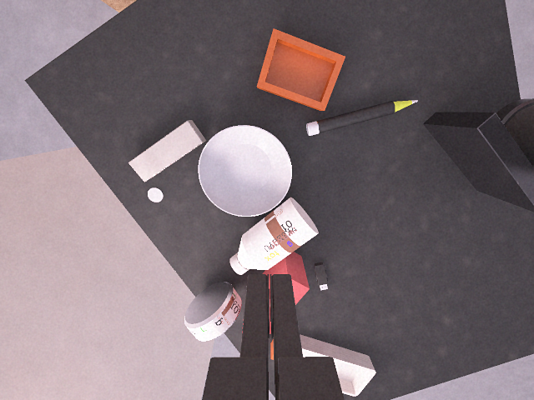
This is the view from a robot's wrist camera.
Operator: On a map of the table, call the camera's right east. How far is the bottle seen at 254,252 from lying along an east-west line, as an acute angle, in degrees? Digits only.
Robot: 41
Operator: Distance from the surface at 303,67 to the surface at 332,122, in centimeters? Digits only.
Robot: 7.5
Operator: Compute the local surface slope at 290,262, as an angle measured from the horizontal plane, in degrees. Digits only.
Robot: 90
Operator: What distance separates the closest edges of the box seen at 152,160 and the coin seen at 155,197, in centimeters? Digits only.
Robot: 1.4
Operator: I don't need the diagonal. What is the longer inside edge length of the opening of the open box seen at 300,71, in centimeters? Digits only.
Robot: 7.2
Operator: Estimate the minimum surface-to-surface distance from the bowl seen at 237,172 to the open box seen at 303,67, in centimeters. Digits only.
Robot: 4.4
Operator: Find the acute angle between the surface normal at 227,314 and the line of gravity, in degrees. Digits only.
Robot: 49
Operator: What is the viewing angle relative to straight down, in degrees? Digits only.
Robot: 20
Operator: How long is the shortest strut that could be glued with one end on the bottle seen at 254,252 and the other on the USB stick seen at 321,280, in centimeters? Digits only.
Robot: 6.5
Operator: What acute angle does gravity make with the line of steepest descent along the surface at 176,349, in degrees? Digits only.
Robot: 0
